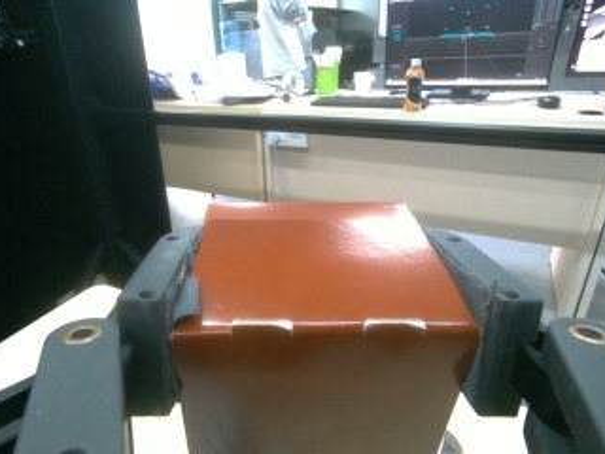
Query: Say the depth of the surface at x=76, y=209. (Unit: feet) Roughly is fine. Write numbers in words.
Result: five feet
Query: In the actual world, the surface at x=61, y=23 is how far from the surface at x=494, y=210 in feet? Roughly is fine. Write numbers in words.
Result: five feet
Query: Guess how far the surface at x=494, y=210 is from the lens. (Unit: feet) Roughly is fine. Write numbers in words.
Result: five feet
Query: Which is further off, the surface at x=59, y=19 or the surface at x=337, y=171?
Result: the surface at x=337, y=171
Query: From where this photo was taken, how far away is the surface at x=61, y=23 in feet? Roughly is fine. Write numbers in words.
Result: four feet
